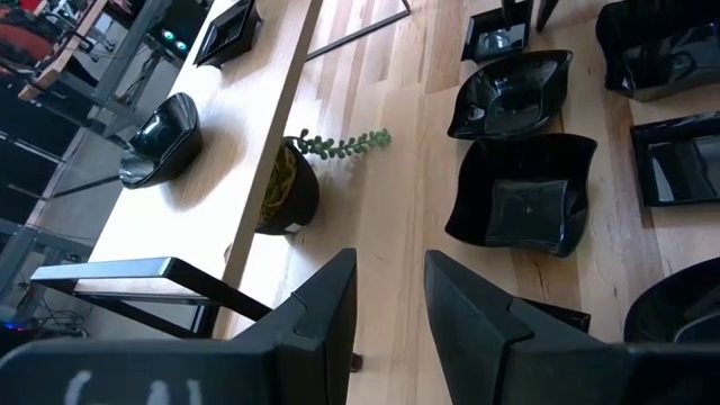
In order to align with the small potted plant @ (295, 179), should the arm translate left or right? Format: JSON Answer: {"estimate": "left"}
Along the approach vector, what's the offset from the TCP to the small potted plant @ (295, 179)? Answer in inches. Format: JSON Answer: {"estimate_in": 10.1}
